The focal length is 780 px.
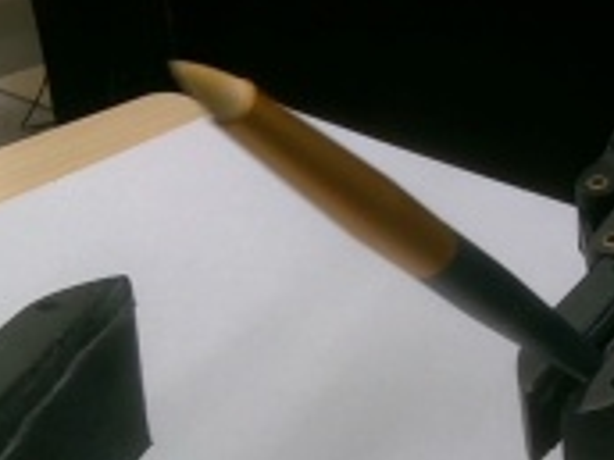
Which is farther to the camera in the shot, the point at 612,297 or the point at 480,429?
the point at 480,429

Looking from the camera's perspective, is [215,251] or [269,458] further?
[215,251]

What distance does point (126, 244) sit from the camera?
1.535ft

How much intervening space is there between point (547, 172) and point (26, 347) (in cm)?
115.9

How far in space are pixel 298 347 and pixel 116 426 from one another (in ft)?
0.996

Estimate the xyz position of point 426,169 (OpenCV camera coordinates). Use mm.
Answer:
(89, -44, 567)

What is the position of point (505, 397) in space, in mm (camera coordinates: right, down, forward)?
(96, 81, 363)

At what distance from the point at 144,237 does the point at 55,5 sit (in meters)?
1.062

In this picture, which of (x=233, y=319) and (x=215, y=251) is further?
(x=215, y=251)

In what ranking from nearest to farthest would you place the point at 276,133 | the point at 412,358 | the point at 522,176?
the point at 276,133 < the point at 412,358 < the point at 522,176

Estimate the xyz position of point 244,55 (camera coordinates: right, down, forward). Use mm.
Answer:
(-112, -324, 1476)

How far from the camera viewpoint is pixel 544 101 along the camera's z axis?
3.661ft

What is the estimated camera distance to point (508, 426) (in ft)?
1.141

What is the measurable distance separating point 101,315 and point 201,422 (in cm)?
26.8

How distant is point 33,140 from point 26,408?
0.589 metres

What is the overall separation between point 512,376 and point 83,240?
25.8 cm

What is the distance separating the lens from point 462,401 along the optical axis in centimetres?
36.1

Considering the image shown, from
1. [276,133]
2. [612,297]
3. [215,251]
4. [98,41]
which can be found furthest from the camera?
[98,41]

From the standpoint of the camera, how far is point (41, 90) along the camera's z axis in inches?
84.66

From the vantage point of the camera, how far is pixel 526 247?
48.1cm

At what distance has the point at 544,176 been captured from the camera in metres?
1.169

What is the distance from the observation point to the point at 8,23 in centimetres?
181.1

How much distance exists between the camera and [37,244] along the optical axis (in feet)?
1.522
